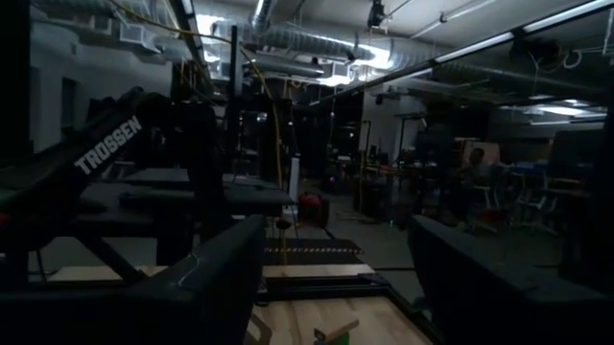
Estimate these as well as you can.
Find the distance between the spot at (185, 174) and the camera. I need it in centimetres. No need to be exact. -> About 108 cm.
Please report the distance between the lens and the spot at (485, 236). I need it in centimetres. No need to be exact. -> About 436 cm.
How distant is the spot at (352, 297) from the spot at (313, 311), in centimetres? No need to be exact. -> About 12 cm.
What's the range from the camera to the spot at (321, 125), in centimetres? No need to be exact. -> About 549 cm.
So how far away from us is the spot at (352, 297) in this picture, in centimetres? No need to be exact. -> About 70 cm.
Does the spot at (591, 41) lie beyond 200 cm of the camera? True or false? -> True.
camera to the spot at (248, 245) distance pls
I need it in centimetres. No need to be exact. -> About 9 cm.
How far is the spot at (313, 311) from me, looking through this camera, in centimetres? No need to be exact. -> About 62 cm.
